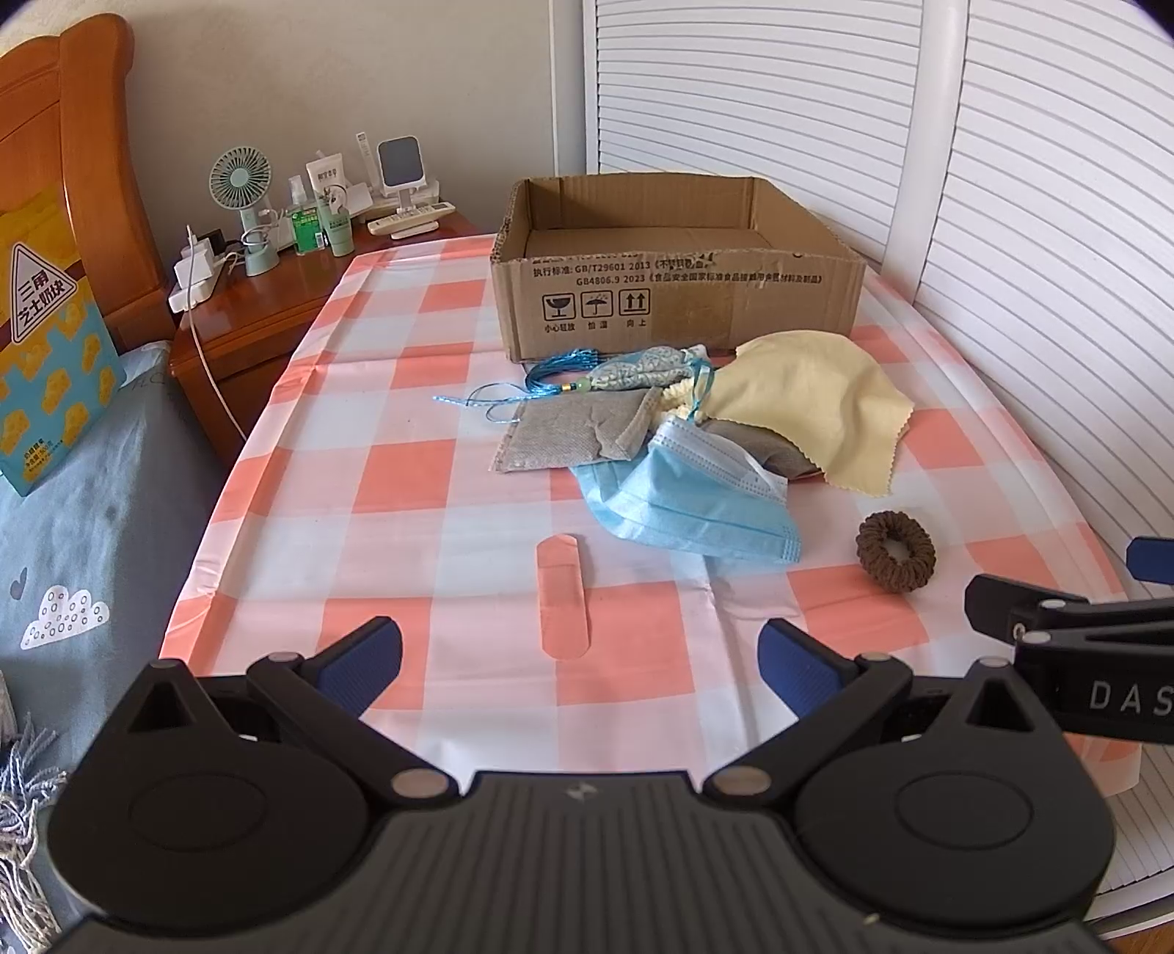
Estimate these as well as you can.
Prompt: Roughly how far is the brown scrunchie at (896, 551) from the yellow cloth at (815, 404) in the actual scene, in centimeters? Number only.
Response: 9.5

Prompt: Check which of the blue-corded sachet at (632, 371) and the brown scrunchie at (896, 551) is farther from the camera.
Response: blue-corded sachet

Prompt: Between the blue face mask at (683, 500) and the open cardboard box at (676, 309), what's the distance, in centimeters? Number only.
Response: 16.7

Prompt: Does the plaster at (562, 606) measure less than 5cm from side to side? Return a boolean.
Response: true

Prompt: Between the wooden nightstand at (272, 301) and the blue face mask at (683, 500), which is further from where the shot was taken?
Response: wooden nightstand

